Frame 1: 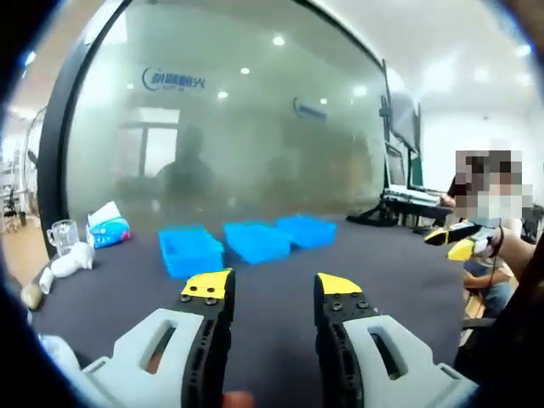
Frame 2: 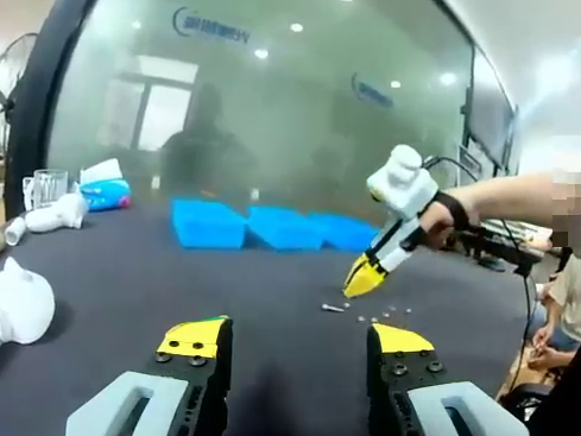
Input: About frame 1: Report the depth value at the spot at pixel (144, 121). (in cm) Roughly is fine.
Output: 42 cm.
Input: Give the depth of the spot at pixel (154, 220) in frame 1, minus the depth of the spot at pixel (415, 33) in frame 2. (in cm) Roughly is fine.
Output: -45 cm.
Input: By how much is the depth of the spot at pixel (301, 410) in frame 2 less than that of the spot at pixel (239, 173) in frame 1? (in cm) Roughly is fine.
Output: 50 cm.
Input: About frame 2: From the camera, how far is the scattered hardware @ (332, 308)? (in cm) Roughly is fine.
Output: 32 cm.
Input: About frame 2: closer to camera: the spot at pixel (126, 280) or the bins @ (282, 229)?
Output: The spot at pixel (126, 280).
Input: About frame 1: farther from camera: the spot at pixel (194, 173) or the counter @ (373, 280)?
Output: The spot at pixel (194, 173).
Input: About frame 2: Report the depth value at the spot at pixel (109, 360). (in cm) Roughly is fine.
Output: 14 cm.
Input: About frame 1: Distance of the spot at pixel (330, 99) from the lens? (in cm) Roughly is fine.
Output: 88 cm.
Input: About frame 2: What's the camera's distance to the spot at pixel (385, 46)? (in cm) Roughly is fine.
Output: 86 cm.
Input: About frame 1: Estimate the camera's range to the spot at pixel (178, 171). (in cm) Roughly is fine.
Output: 51 cm.
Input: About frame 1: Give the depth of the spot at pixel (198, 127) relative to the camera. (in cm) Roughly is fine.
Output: 53 cm.
